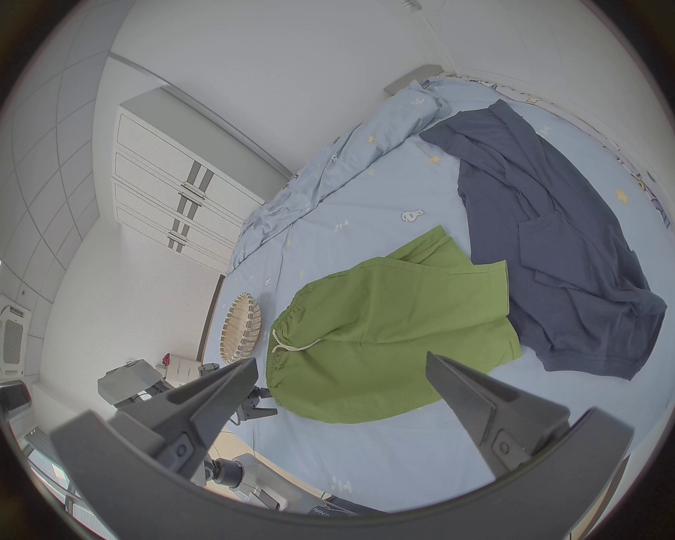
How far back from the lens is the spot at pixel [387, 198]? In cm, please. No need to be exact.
~46 cm
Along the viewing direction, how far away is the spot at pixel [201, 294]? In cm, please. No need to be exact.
~297 cm
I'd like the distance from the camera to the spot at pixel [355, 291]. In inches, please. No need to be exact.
~14 in
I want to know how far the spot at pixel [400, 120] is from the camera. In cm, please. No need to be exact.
~50 cm
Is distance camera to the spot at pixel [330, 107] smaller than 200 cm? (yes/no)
yes
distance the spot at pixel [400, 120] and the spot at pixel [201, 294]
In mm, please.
~3862 mm
